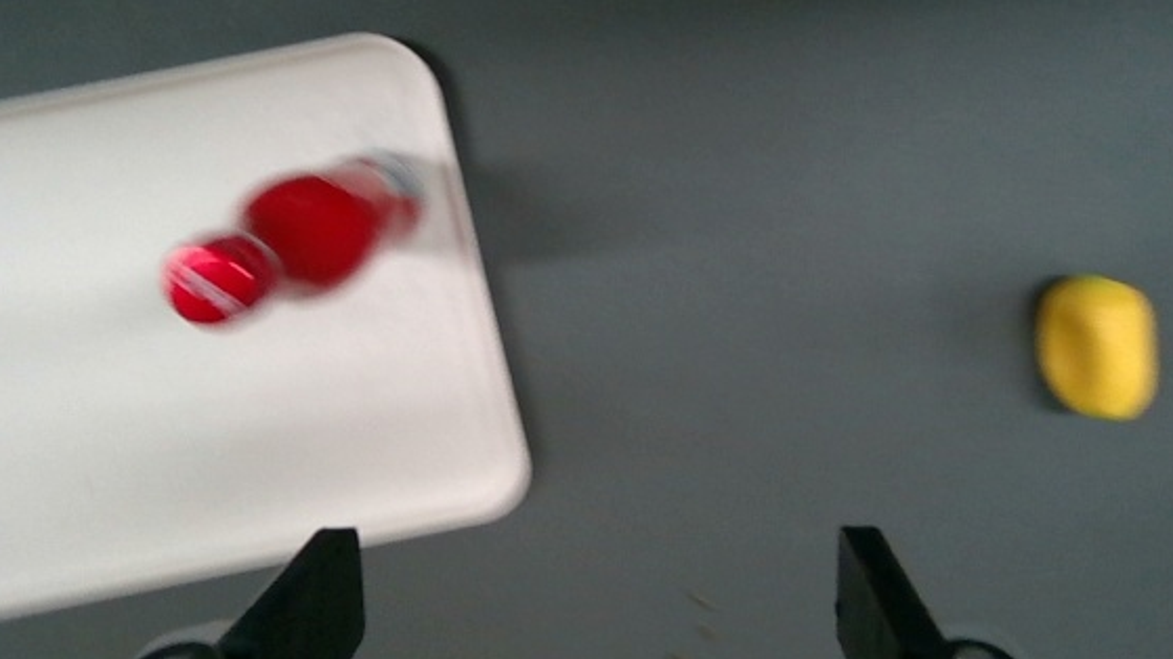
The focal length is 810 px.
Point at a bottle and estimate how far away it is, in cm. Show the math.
Pixel: (311, 227)
Endpoints: (274, 182), (309, 294)
Size in the image = √((309 - 274)² + (294 - 182)²) = 117 px
Actual size ≈ 4.2 cm
Depth = focal length × actual size / size in the image = 810 × 4.2 / 117 = 29.1 cm
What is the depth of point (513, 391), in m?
0.45
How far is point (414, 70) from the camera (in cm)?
40.3
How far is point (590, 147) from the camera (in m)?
0.42
